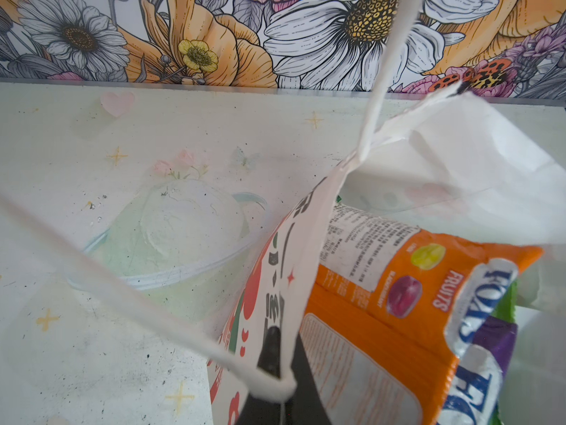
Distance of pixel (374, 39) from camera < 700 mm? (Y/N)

Y

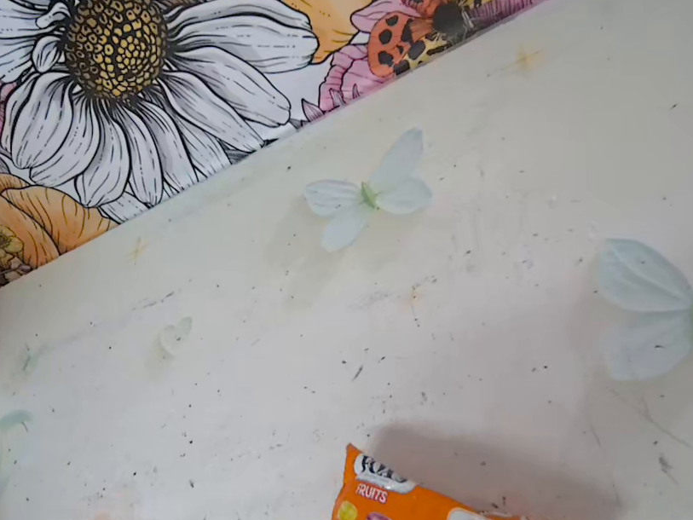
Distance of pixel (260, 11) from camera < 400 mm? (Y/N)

N

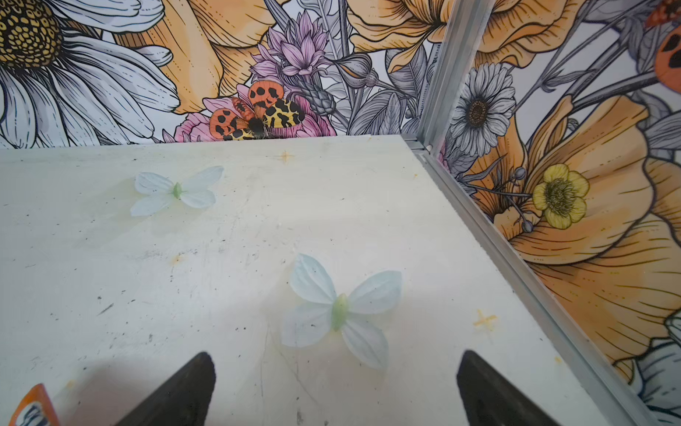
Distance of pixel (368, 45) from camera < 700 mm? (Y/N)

Y

